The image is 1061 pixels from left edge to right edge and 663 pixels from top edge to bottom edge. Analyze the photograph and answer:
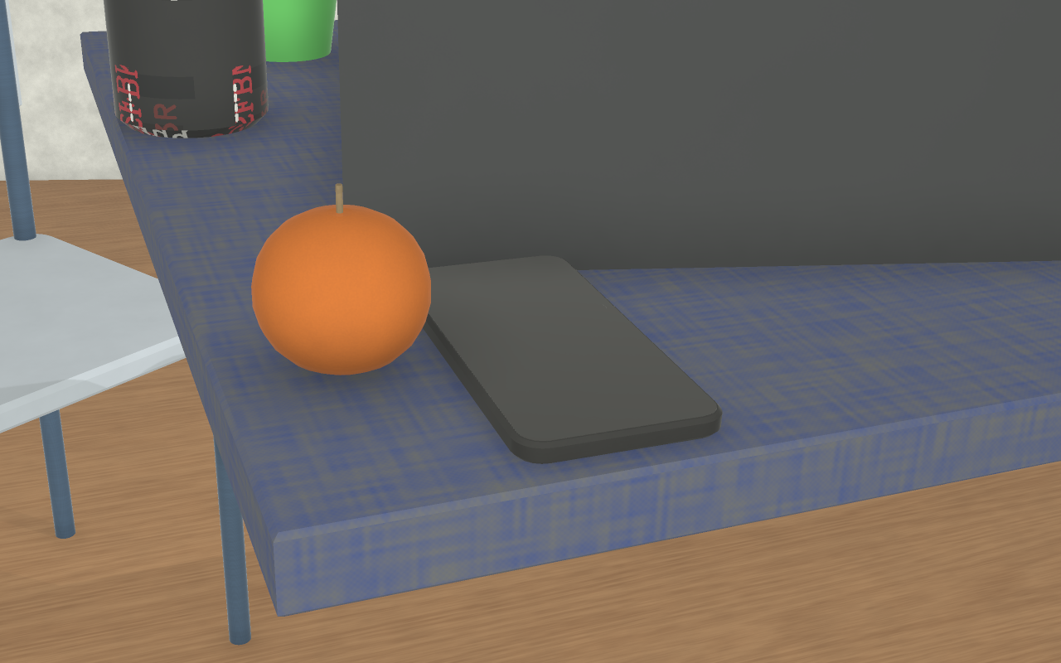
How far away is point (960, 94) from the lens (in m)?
0.572

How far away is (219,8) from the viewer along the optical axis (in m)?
0.720

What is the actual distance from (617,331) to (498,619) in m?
1.341

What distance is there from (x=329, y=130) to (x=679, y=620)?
118.9 cm

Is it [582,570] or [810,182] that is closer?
[810,182]

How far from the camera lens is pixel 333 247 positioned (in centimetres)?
45.2

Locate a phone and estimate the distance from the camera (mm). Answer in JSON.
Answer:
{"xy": [559, 362], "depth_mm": 480}

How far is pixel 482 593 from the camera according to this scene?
6.034 ft

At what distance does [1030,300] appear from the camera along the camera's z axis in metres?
0.567

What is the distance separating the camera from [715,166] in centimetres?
57.2

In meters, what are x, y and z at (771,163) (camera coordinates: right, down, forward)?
(0.104, -0.072, 0.574)

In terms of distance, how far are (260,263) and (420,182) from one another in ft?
0.367

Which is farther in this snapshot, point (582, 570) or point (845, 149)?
point (582, 570)

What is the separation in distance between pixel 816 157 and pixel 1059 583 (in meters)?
1.533

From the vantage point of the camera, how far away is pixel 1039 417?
48.6cm

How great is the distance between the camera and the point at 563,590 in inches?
72.91

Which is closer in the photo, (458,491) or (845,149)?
(458,491)

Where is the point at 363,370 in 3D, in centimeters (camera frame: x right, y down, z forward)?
(-5.9, 1.4, 47.1)
